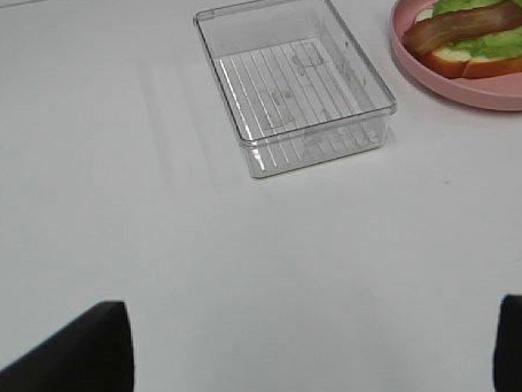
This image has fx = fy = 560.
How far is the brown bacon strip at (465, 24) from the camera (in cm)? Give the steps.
True span ≈ 12.5 cm
Edges: (402, 43), (521, 8)
Span in pixels = √((521 - 402)² + (43 - 8)²) = 124 px
Distance = focal length · true span / span in pixels = 560 · 12.5 / 124 = 56.5 cm
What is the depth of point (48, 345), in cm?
9.6
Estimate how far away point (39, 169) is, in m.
0.480
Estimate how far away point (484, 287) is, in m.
0.407
